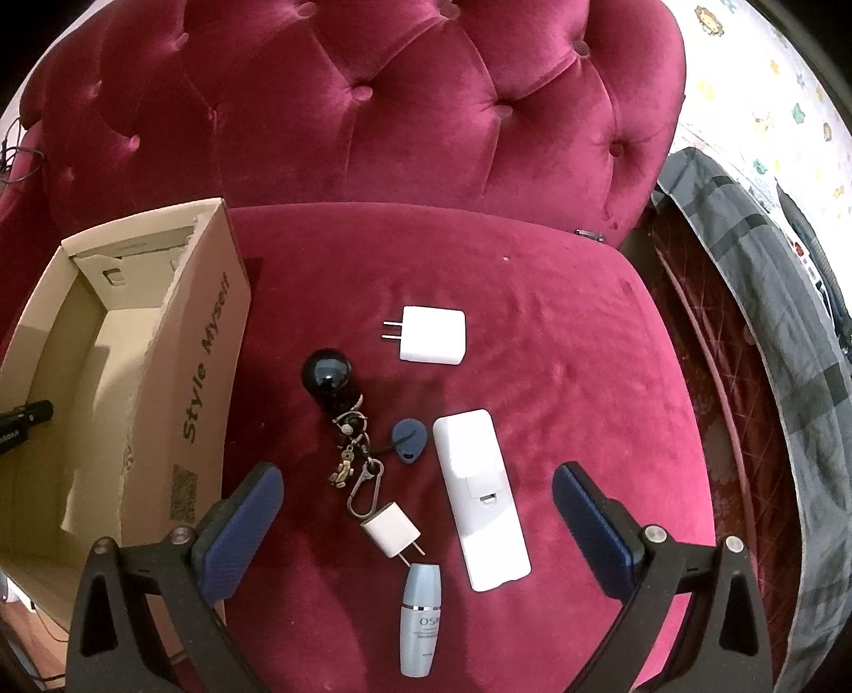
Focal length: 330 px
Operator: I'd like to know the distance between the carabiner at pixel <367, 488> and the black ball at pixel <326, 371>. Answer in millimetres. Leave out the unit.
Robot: 87
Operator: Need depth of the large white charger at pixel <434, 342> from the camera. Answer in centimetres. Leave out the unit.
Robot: 25.3
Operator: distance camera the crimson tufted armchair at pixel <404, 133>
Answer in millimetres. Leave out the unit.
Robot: 322
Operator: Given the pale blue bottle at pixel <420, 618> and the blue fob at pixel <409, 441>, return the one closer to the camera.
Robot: pale blue bottle
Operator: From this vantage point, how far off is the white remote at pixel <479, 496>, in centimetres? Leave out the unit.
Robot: 21.7
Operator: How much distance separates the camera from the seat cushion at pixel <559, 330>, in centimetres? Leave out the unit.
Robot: 30.8
